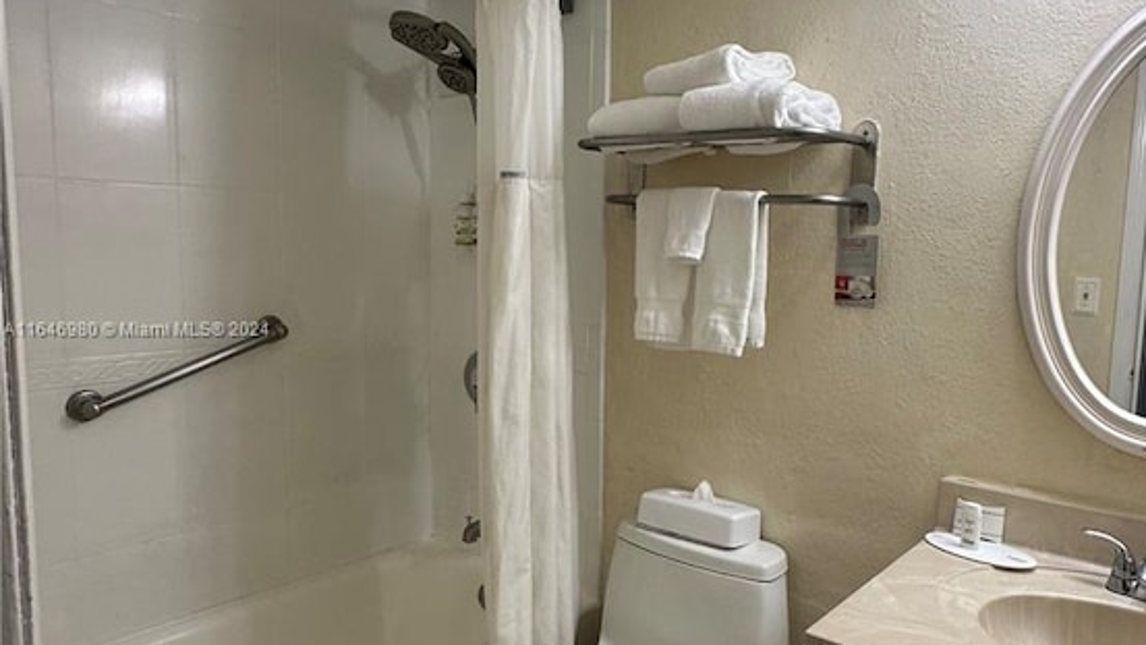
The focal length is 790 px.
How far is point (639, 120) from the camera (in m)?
1.664
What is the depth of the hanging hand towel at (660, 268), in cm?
173.4
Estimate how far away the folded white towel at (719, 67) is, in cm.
157.3
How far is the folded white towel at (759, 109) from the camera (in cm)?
150.7
